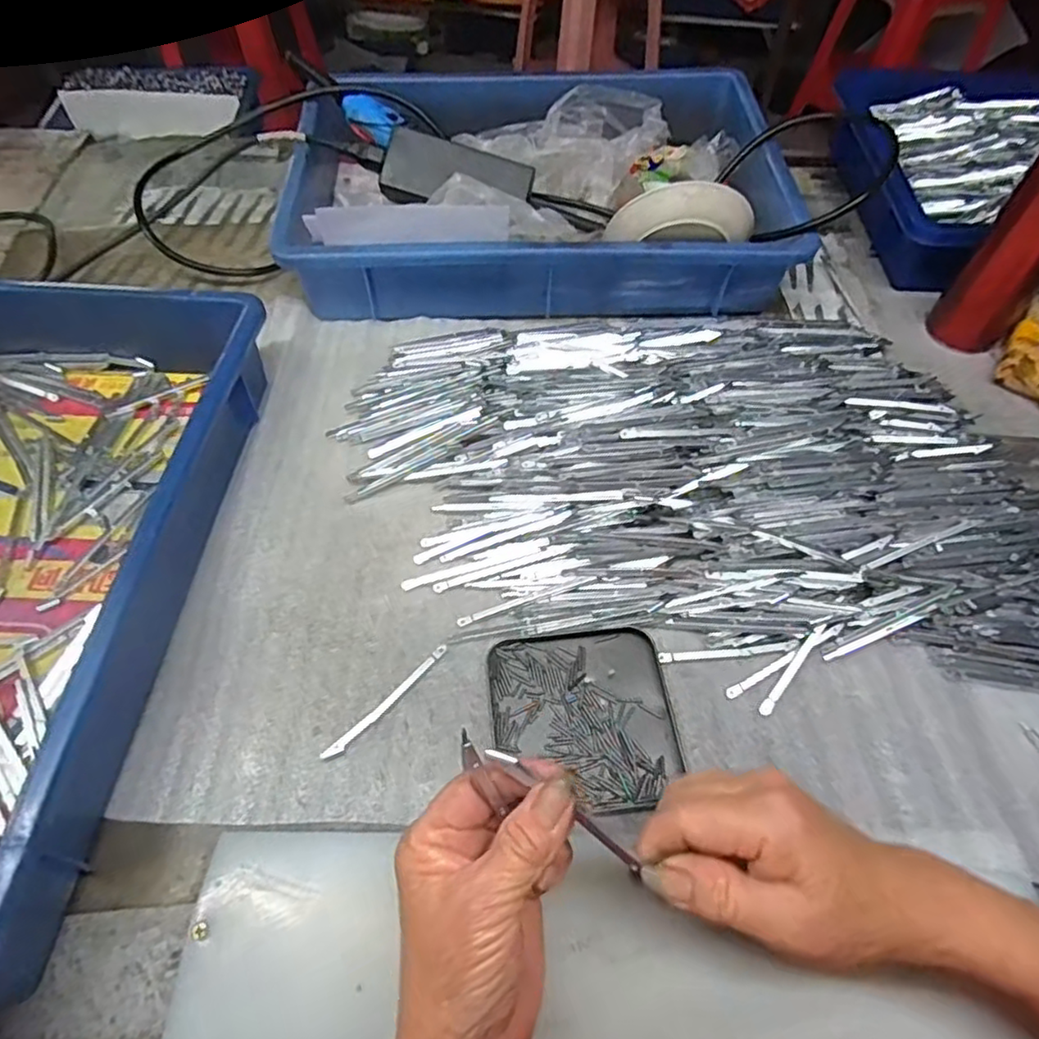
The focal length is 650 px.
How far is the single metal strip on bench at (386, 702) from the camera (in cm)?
37.3
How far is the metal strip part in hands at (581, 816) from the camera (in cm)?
25.8
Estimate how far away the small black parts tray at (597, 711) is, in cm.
36.7
